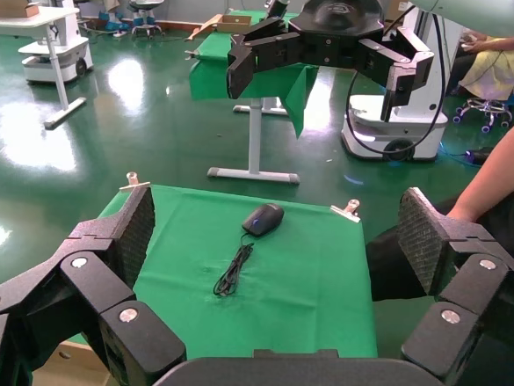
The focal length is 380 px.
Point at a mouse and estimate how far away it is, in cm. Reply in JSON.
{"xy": [263, 219], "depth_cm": 83.7}
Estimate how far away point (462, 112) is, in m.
2.870
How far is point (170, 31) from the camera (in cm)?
511.3
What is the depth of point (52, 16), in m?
2.590
